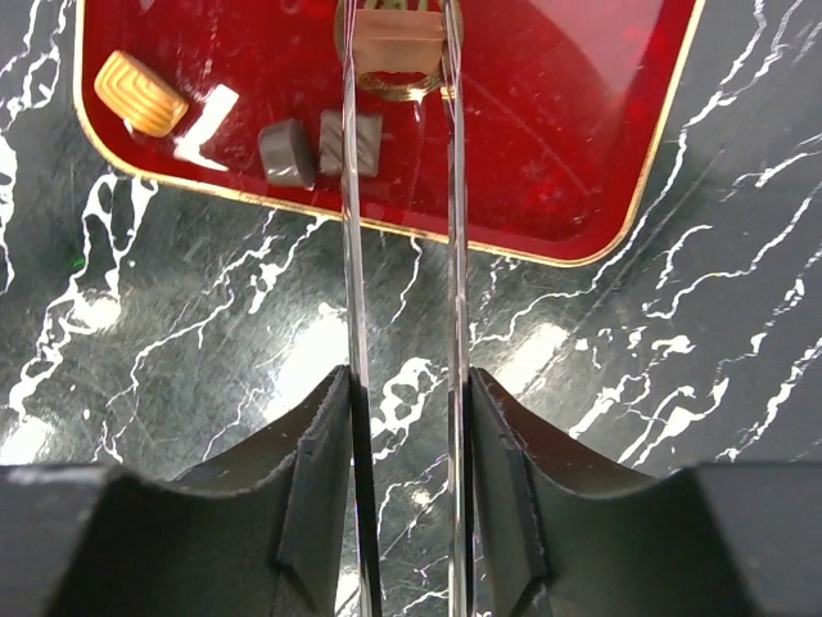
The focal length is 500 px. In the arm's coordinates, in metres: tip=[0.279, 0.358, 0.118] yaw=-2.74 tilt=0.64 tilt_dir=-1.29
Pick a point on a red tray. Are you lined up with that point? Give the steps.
Red tray: pixel (569, 82)
Where the gripper would land, going straight down: (394, 303)
Gap right in the image ≈ 0.081 m
Gap up in the image ≈ 0.102 m
Image right, in the arm's axes = (cos(yaw), sin(yaw)) = (cos(-2.74), sin(-2.74)) = (-0.920, -0.391)
Image up, in the arm's axes = (-sin(yaw), cos(yaw)) = (0.391, -0.920)
Move = gap right × image right + gap up × image up = 0.081 × (-0.920, -0.391) + 0.102 × (0.391, -0.920) = (-0.035, -0.126) m
Goal = tip + move = (0.279, 0.358) + (-0.035, -0.126) = (0.244, 0.232) m
Distance to move = √((-0.035)² + (-0.126)²) = 0.131 m
Lined up (within 0.02 m)? 0.131 ≥ 0.02, so no
